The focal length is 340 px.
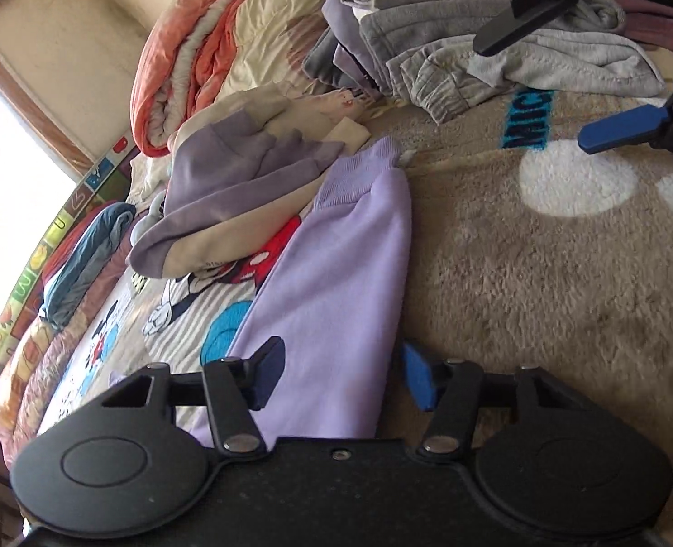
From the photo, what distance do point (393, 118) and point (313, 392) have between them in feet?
0.953

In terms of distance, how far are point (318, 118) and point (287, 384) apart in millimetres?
300

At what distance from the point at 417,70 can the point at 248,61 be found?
1.505ft

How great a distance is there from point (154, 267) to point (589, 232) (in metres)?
0.431

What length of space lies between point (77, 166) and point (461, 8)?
1.797m

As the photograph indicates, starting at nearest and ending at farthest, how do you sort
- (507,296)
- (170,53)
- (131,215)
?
(507,296)
(170,53)
(131,215)

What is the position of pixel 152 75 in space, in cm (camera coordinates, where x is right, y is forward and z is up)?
(-45.4, 63.1, 48.0)

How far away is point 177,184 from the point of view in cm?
35.8

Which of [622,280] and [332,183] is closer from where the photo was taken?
[622,280]

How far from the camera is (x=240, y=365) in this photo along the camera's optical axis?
0.102 metres

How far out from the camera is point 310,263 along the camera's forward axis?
0.224 meters

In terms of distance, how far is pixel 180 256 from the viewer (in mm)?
366

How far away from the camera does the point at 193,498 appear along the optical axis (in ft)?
0.143

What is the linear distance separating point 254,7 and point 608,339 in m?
0.820

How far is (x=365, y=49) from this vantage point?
1.054 ft

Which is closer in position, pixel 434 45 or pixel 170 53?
pixel 434 45

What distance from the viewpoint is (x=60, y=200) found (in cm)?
131.1

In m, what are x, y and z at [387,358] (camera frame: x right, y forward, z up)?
(0.023, 0.147, -0.038)

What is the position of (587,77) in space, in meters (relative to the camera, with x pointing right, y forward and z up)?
(0.180, 0.161, 0.141)

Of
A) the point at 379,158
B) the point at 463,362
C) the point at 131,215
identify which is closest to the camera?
the point at 463,362

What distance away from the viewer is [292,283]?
0.223 metres

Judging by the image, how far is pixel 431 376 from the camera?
95mm

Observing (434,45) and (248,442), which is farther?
(434,45)
